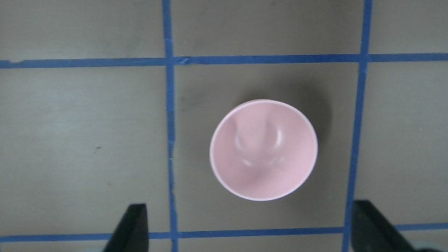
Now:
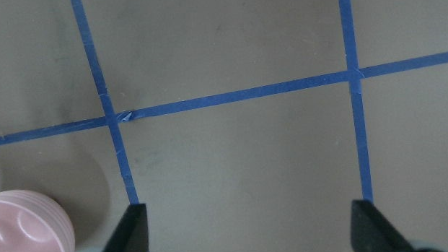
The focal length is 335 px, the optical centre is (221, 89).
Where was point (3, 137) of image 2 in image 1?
[70, 60]
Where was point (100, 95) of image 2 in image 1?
[165, 39]
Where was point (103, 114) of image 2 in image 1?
[163, 55]
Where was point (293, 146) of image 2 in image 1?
[308, 107]
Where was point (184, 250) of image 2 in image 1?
[203, 180]
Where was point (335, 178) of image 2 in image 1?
[334, 137]
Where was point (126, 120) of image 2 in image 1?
[182, 63]
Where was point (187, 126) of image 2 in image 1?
[230, 77]
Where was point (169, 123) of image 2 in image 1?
[216, 72]
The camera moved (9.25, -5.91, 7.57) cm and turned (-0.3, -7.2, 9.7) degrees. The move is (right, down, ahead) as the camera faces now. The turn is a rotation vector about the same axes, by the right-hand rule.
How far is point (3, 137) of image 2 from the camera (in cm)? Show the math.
Same point in image 1: (70, 60)
Lens distortion: small
Without the rotation = (70, 60) rotated by (0.3, 7.2, -9.7) degrees = (115, 81)
Parallax in x = 115 - 3 = 112 px
Pixels from centre = 115 - 221 = -106 px
Depth = (focal length * move right - pixels from centre * move ahead) / parallax = (335 * 9.25 - (-106) * 7.57) / 112 = (3098.75 - (-802.42)) / 112 = 3901.17 / 112 = 34.8 cm
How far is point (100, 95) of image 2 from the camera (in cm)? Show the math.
Same point in image 1: (165, 39)
Lens distortion: small
Without the rotation = (165, 39) rotated by (0.3, 7.2, -9.7) degrees = (200, 44)
Parallax in x = 200 - 100 = 100 px
Pixels from centre = 200 - 221 = -21 px
Depth = (focal length * move right - pixels from centre * move ahead) / parallax = (335 * 9.25 - (-21) * 7.57) / 100 = (3098.75 - (-158.97)) / 100 = 3257.72 / 100 = 32.6 cm
